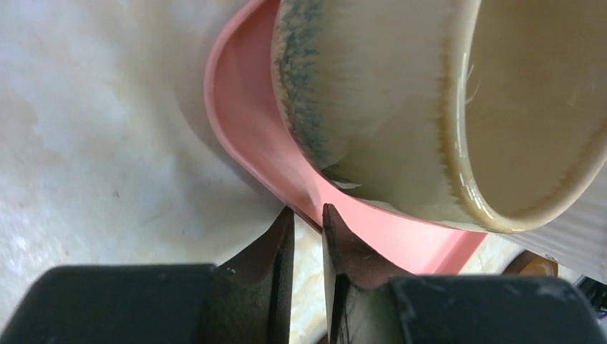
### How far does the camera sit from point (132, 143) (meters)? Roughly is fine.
0.11 meters

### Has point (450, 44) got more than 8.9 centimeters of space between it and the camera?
no

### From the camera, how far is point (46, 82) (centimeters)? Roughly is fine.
9 centimeters

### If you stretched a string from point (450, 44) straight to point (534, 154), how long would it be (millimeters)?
71 millimeters

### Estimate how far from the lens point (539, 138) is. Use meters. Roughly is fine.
0.11 meters

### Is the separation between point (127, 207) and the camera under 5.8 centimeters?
no

